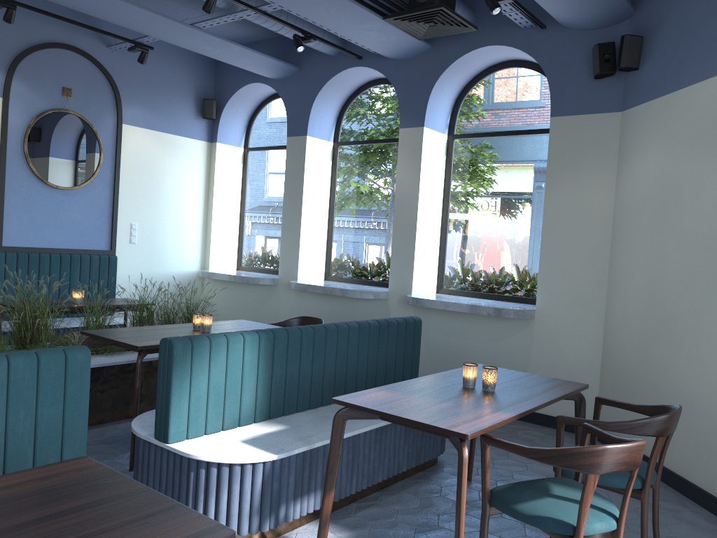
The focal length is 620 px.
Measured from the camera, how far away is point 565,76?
17.5ft

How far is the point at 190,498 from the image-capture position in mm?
2880

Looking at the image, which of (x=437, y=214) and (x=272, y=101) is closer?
(x=437, y=214)

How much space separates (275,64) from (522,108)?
9.20 ft

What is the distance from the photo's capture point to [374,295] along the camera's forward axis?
6336 mm

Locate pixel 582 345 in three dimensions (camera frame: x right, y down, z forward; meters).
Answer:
(1.88, 0.64, 5.21)

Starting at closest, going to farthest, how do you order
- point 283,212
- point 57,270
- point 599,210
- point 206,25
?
point 599,210, point 206,25, point 57,270, point 283,212

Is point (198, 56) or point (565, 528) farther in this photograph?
point (198, 56)

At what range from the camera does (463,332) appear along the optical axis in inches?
232

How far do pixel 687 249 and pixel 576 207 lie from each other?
1.25 meters

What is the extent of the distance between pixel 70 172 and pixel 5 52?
1308 millimetres

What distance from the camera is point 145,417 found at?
336 centimetres

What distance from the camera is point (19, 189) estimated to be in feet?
20.9

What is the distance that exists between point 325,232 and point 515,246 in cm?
244

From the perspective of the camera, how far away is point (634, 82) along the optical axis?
16.0 feet

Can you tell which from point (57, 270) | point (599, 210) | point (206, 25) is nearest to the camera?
point (599, 210)

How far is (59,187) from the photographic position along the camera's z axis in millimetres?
6664

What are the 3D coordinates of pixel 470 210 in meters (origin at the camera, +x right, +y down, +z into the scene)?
(1.16, -0.60, 6.42)

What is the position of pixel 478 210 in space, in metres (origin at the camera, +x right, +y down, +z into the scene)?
(1.23, -0.60, 6.37)

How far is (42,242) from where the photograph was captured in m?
6.59

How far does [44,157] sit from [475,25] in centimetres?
457

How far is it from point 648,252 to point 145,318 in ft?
13.8
